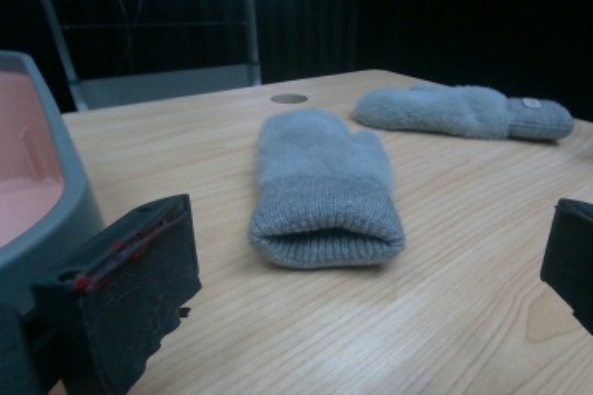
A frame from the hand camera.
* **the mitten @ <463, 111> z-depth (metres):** 0.37
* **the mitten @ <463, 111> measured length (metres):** 0.22
